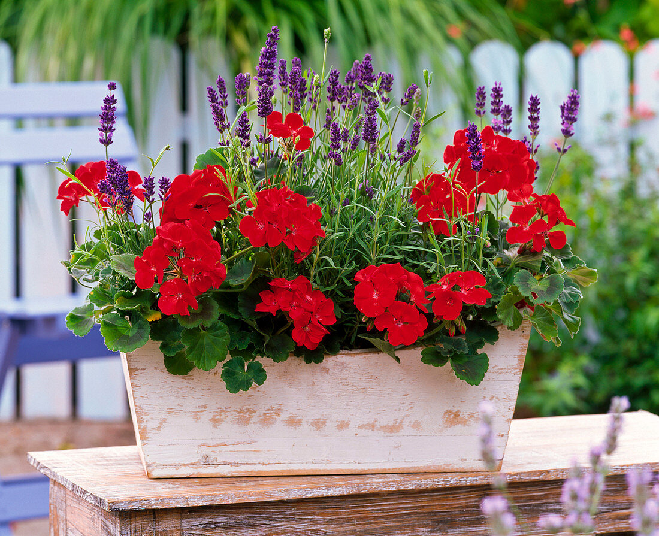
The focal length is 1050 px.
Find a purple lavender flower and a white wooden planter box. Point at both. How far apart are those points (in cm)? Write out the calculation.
Purple lavender flower: pixel (267, 73), depth ≈ 132.7 cm
White wooden planter box: pixel (320, 415), depth ≈ 138.2 cm
Gap across the image ≈ 44.3 cm
Depth gap = 138.2 - 132.7 = 5.5 cm
Straight-line distance = sqrt(gap across the image^2 + depth gap^2) = sqrt(44.3^2 + 5.5^2) = 44.6 cm
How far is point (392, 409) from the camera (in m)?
1.391
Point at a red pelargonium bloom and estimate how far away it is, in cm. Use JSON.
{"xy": [183, 259], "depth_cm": 126.3}
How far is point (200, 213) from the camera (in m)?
1.302
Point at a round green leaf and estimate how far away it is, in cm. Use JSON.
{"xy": [124, 331], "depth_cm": 129.8}
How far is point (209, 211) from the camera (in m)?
1.317
